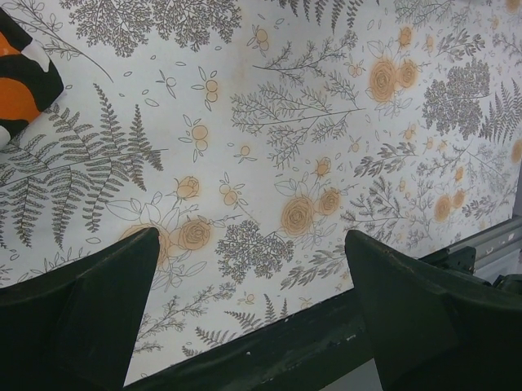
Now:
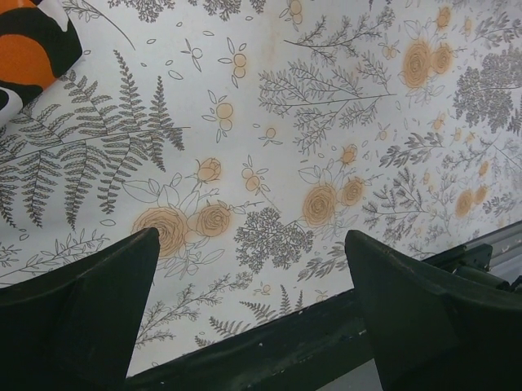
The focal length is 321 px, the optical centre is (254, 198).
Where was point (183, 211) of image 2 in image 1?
[165, 227]
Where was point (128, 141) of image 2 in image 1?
[110, 164]
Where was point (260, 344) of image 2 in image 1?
[248, 352]
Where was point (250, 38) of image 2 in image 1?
[220, 66]
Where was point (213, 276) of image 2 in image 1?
[197, 287]
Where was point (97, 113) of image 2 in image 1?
[80, 140]
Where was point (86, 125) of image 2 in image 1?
[70, 152]
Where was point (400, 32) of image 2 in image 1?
[364, 52]
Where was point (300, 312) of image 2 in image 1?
[286, 320]
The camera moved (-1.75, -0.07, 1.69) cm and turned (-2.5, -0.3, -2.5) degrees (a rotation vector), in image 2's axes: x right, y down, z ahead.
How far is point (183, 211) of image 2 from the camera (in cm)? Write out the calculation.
In image 1: (165, 227)
Lens distortion: small
With the camera's turn undone = (165, 227) rotated by (2.5, 0.3, 2.5) degrees = (166, 209)
Disparity in x = 166 − 183 = -17 px
Pixels from centre = 166 − 254 = -88 px
Depth = (focal length × move right − pixels from centre × move ahead) / disparity = (321 × (-1.75) − (-88) × 1.69) / (-17) = (-561.75 − (-148.72)) / (-17) = -413.03 / (-17) = 24.3 cm
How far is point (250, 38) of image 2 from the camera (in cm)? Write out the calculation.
In image 1: (220, 66)
Lens distortion: small
With the camera's turn undone = (220, 66) rotated by (2.5, 0.3, 2.5) degrees = (227, 48)
Disparity in x = 227 − 250 = -23 px
Pixels from centre = 227 − 254 = -27 px
Depth = (focal length × move right − pixels from centre × move ahead) / disparity = (321 × (-1.75) − (-27) × 1.69) / (-23) = (-561.75 − (-45.63)) / (-23) = -516.12 / (-23) = 22.4 cm
